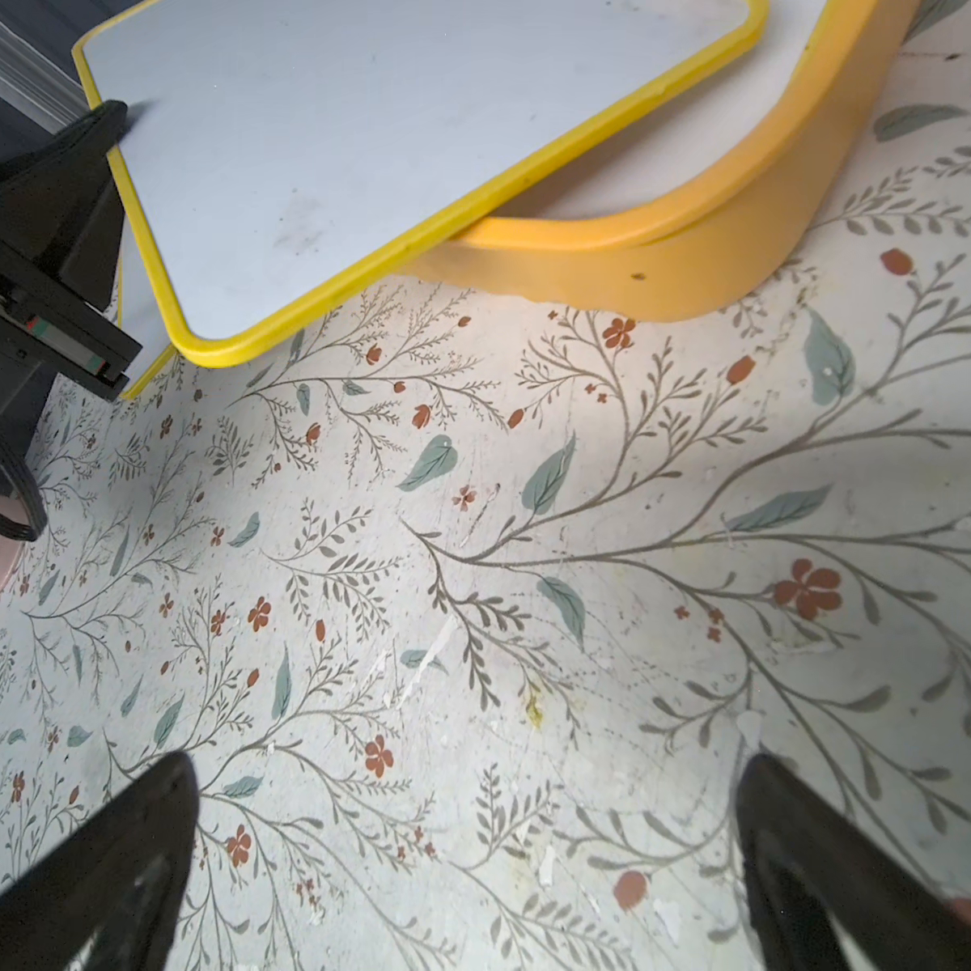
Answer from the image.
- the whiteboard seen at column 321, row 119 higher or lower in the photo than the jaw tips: higher
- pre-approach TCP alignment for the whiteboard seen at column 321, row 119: left 5.6 centimeters, then up 10.7 centimeters
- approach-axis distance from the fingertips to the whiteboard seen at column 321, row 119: 16.4 centimeters
